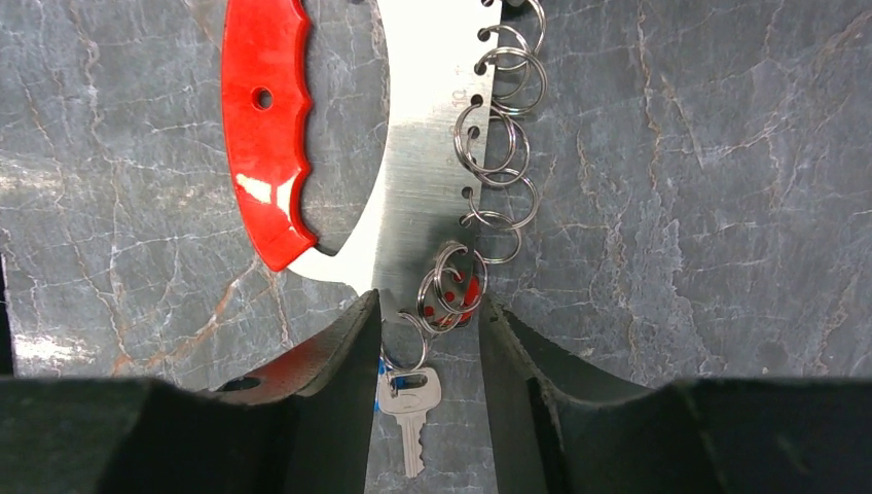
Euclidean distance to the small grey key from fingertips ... 2.1 inches
